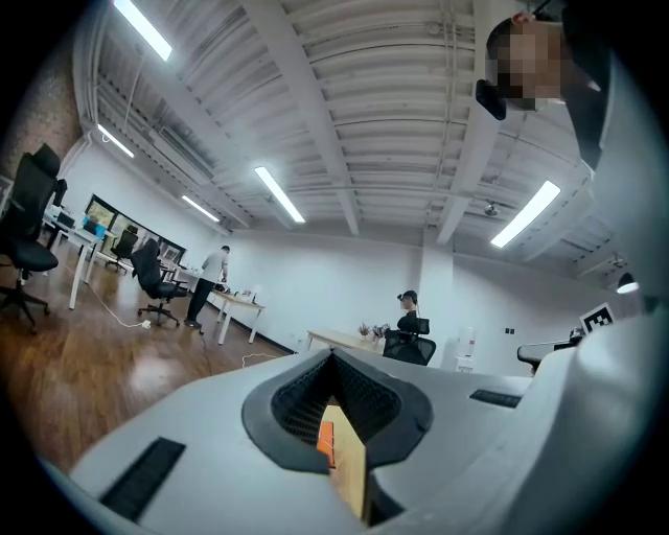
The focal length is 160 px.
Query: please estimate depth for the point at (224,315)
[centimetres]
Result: roughly 354.9 cm
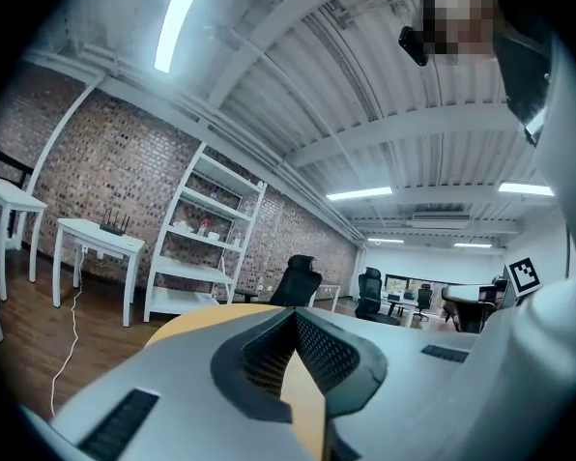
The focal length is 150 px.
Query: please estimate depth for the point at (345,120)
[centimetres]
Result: roughly 158.6 cm
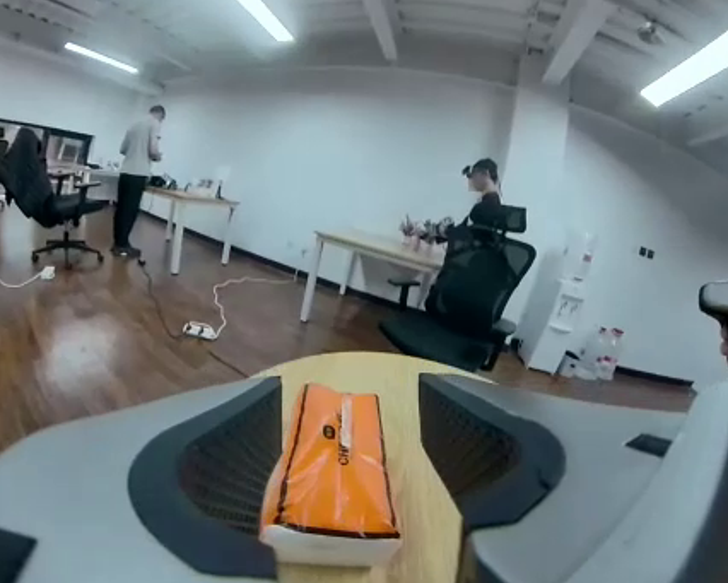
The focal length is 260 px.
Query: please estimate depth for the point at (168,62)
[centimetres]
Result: roughly 262.3 cm
